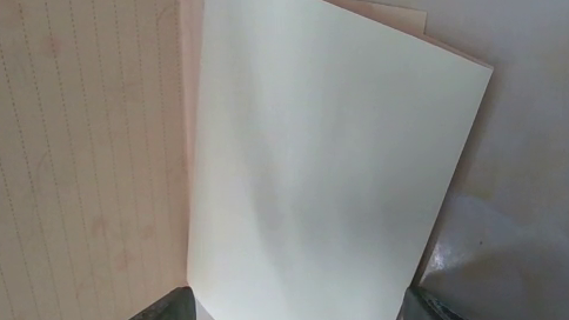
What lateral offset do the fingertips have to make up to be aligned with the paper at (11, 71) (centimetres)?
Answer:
Left 8.2 centimetres
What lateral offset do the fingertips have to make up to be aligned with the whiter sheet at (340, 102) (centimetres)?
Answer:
Right 1.2 centimetres
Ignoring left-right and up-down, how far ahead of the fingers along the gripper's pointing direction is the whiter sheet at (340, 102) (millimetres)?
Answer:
43 millimetres
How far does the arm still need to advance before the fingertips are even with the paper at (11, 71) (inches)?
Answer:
1.8 inches
